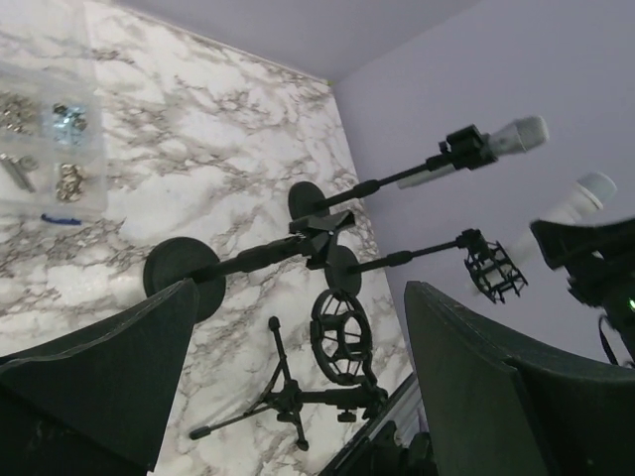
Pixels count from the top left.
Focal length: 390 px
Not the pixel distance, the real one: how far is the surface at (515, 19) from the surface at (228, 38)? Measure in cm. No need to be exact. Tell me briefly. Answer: Measured point to point, the surface at (515, 19) and the surface at (228, 38) are 55cm apart.
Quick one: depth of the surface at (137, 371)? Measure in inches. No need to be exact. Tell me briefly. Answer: The camera sees the surface at (137, 371) at a depth of 4in.
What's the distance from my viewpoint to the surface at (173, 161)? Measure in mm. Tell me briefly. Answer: The distance from the camera to the surface at (173, 161) is 516mm.
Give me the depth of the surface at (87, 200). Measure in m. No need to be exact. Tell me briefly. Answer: Relative to the camera, the surface at (87, 200) sits at a depth of 0.41m.
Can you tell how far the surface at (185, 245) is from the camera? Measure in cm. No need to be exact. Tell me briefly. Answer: The surface at (185, 245) is at a depth of 48cm.
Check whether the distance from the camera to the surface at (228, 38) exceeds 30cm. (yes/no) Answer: Yes.
